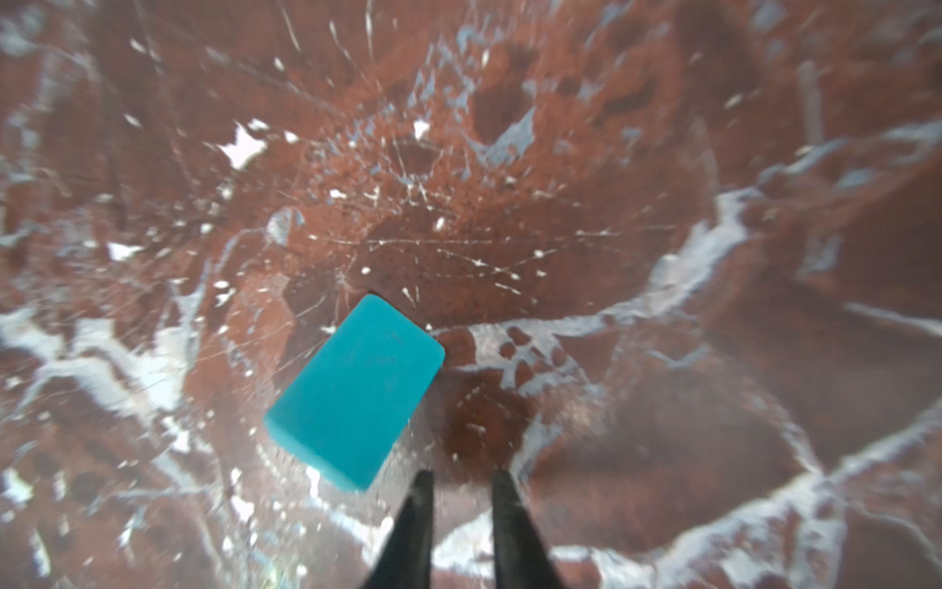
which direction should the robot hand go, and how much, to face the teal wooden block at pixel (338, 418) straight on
28 millimetres to the left, then 27 millimetres up
